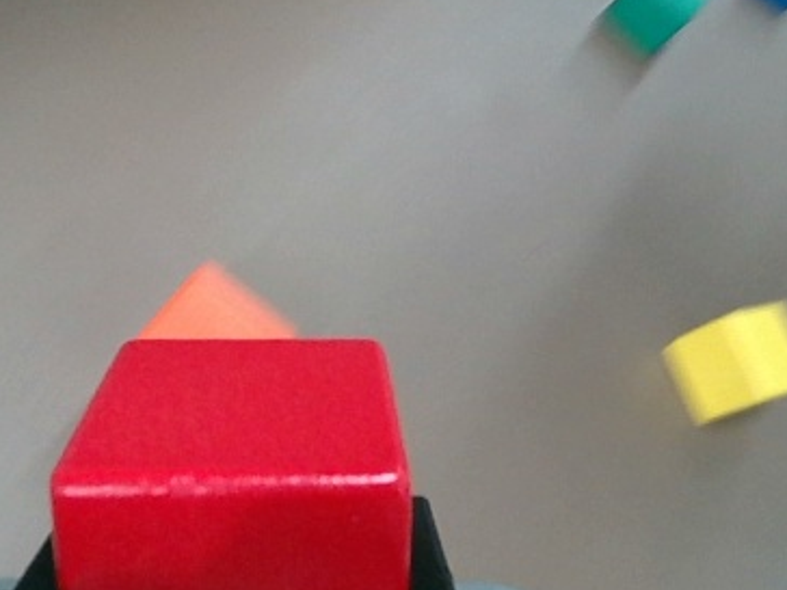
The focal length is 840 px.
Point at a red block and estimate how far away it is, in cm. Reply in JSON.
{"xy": [234, 472], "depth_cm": 11.3}
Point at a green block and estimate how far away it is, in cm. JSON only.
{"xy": [662, 3], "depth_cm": 62.8}
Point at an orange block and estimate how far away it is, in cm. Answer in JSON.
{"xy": [210, 310], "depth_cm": 34.9}
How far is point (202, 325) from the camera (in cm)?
34.3
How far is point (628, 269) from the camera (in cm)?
52.5
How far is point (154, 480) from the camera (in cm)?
11.3
